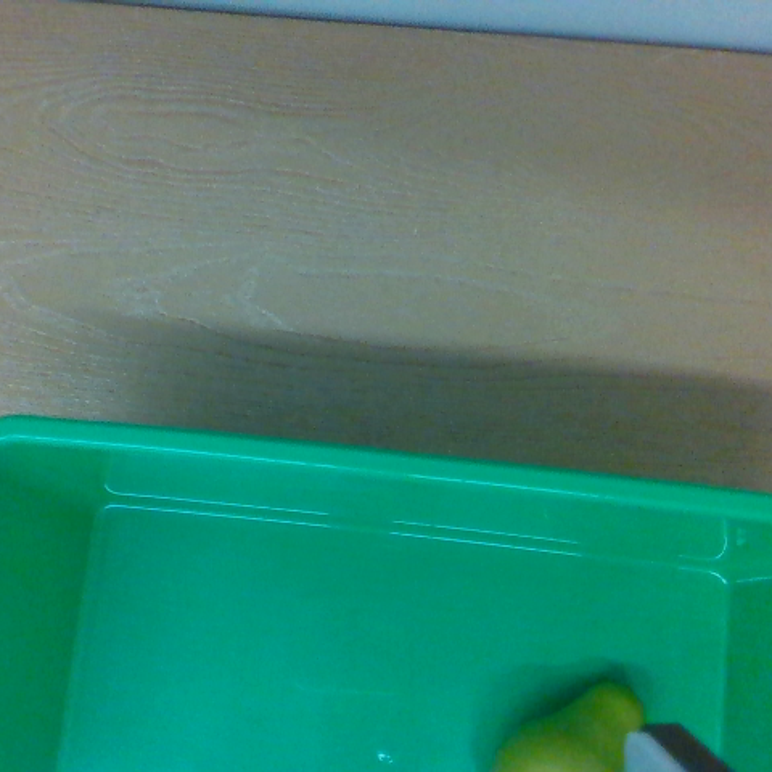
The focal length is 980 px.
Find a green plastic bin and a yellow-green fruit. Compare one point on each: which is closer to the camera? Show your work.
Green plastic bin: pixel (161, 602), depth ≈ 53.0 cm
Yellow-green fruit: pixel (579, 739), depth ≈ 13.3 cm
Depths: 13.3 < 53.0
Closer to the camera: yellow-green fruit
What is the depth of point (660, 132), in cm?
55.9
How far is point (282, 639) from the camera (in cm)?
52.7
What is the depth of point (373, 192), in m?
0.559
